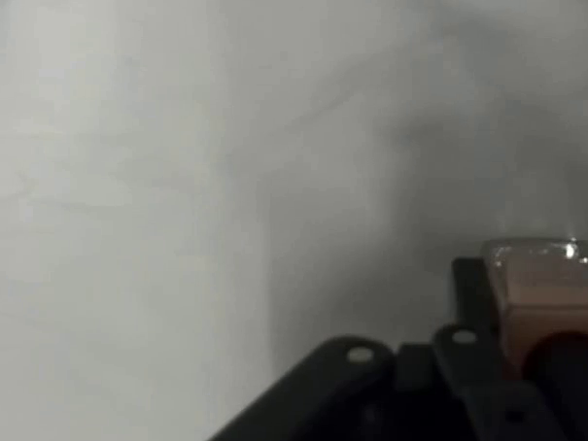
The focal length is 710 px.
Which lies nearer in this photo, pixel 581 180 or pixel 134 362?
pixel 581 180

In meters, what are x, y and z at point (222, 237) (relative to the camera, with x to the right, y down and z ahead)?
(-0.018, 0.004, 0.188)

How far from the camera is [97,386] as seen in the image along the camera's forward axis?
0.694 ft

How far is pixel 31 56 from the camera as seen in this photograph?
0.187 m

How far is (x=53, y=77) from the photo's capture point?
0.615ft

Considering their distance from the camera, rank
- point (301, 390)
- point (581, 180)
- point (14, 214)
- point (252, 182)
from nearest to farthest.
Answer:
point (301, 390) < point (581, 180) < point (252, 182) < point (14, 214)

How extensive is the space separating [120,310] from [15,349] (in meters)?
0.034

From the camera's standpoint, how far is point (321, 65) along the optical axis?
0.553 feet

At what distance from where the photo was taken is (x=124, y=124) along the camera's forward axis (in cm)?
18.6

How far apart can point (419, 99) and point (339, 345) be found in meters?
0.069

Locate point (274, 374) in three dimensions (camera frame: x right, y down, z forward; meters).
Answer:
(-0.005, 0.041, 0.196)

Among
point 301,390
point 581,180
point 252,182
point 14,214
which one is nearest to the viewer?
point 301,390

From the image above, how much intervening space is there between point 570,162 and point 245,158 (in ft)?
0.259

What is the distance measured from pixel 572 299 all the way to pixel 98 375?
0.134m

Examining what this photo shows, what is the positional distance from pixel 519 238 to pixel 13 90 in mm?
131

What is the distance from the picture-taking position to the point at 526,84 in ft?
0.514

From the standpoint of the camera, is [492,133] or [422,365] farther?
[492,133]

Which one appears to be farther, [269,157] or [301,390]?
[269,157]

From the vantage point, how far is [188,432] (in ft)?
0.683

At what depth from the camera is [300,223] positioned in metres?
0.181

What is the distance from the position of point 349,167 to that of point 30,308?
9.8 cm

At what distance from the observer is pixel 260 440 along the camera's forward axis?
0.101 meters

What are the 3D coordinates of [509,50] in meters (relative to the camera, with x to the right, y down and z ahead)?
(0.049, -0.039, 0.156)
